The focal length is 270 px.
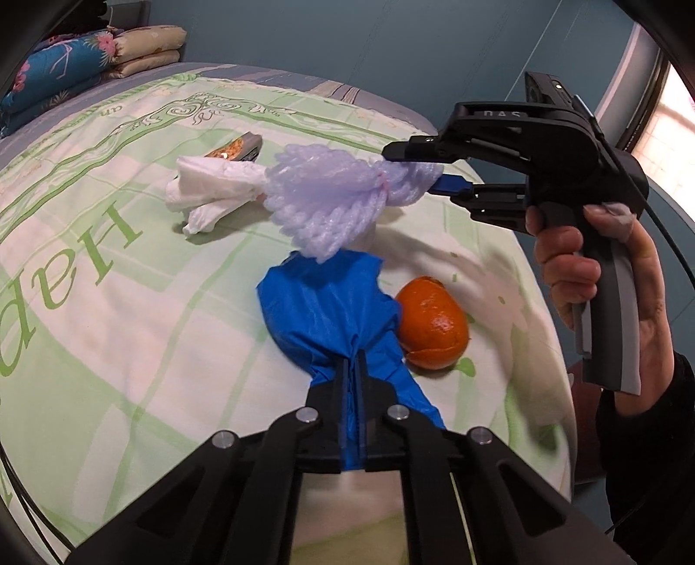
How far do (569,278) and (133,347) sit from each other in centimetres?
23.8

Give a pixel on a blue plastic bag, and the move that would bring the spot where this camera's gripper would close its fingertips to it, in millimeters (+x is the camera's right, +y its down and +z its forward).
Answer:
(322, 304), offset (-12, -30, -2)

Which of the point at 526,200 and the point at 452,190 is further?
the point at 452,190

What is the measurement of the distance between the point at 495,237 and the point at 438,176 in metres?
0.171

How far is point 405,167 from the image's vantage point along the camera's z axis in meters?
0.169

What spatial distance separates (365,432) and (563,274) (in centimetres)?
13.2

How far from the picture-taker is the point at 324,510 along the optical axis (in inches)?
3.45

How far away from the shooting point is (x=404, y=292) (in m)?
0.169

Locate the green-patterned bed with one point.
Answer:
[107, 330]

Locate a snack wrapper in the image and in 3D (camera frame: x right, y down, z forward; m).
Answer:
(236, 147), at (-0.093, -0.123, 0.185)

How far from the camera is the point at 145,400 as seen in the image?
93mm

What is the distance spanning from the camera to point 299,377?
12.9 centimetres

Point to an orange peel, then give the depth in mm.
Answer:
[432,330], 149 mm

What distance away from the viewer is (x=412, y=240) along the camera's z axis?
0.247 m

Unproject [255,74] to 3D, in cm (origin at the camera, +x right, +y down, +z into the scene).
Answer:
(-42.5, -100.8, 85.4)

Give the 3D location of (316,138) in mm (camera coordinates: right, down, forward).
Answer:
(-47, -235, 350)

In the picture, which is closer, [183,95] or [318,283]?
[318,283]

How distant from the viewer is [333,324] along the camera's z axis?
123 millimetres

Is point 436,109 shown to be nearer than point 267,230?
No

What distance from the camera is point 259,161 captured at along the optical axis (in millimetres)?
259

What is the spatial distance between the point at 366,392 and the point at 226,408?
0.067 meters
